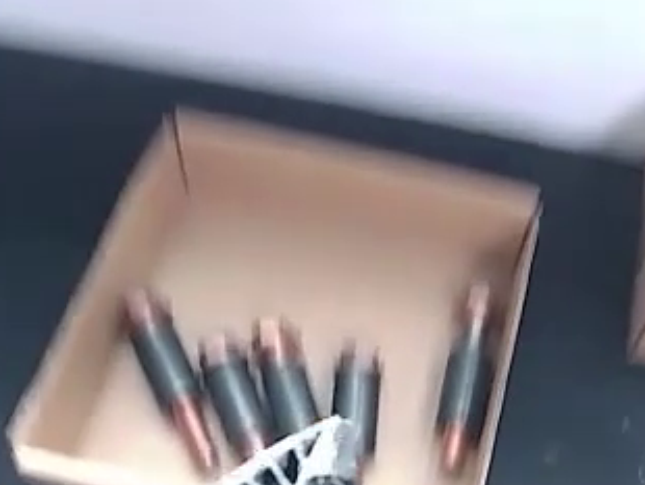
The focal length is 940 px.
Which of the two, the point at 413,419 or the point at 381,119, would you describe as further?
the point at 381,119

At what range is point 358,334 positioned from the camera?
415 mm

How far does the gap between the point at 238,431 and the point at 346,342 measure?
66 millimetres

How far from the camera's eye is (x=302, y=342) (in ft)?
1.360

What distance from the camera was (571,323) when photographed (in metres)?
0.416

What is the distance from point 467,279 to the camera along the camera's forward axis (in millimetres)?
421

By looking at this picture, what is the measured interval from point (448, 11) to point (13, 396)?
0.251 metres

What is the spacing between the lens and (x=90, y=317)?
38.4 centimetres

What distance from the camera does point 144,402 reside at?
400 millimetres

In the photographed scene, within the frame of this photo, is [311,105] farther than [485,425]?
Yes

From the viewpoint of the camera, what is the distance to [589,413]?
0.389 metres

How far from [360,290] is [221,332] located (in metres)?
0.065

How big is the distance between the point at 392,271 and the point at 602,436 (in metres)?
0.117

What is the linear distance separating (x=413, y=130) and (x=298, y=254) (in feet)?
0.324

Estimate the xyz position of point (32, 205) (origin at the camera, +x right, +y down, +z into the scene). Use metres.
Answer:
(-0.138, -0.017, 0.470)

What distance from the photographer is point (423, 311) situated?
1.373ft

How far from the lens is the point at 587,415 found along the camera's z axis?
389 mm

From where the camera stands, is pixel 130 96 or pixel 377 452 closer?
pixel 377 452

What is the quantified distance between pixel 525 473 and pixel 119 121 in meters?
0.270

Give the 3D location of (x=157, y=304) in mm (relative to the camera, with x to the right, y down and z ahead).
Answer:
(-69, 26, 402)

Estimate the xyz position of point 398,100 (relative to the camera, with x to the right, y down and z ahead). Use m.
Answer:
(0.038, -0.071, 0.479)
